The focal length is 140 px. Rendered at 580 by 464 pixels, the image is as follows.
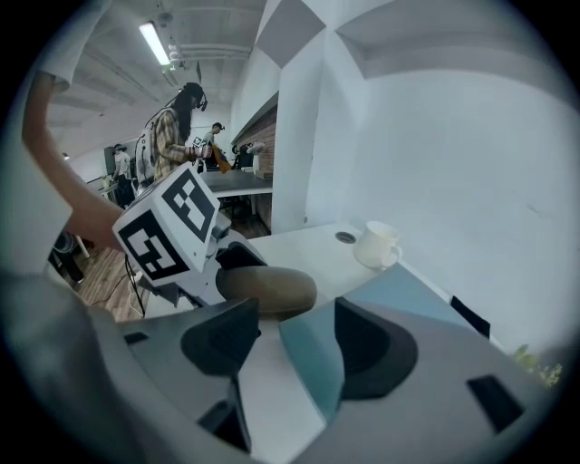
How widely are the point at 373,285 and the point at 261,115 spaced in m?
1.793

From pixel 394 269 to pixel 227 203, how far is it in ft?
8.411

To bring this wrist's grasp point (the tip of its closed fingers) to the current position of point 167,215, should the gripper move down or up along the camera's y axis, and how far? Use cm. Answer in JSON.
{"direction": "up", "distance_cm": 6.2}

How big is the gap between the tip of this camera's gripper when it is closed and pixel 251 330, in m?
0.039

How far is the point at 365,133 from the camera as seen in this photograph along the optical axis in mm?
409

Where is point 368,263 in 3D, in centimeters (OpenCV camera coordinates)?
(18.7, 8.5, 31.5)

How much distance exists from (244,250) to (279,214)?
59.1 centimetres

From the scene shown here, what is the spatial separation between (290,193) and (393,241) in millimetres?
465

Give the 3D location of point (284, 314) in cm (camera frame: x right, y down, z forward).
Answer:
(-1.6, 13.3, 19.2)

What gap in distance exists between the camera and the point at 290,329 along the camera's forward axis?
12.2cm

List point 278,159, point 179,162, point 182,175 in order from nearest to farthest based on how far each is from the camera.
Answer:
point 182,175, point 278,159, point 179,162

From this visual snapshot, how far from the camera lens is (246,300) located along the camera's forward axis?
87mm

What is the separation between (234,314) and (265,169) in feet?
4.733

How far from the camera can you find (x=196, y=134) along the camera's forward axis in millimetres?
3547

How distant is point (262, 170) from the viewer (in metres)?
1.250

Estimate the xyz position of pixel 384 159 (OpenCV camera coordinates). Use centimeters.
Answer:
(30.2, -23.4, 37.9)

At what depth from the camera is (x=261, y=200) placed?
6.132ft

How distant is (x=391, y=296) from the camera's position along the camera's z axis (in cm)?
15.9

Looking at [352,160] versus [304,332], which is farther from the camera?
[352,160]

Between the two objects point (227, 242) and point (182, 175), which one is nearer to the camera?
point (182, 175)

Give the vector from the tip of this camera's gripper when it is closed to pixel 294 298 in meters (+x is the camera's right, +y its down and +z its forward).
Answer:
(0.008, 0.042, 0.070)

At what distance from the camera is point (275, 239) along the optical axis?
0.393 m

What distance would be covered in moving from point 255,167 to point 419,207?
151.8 cm

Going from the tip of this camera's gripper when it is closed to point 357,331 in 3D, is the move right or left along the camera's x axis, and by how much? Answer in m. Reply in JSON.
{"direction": "right", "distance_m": 0.040}

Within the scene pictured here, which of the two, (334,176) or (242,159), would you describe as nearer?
(334,176)

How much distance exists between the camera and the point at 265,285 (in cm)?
17.4

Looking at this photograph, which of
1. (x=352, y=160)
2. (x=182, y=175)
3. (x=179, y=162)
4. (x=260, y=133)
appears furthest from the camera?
(x=260, y=133)
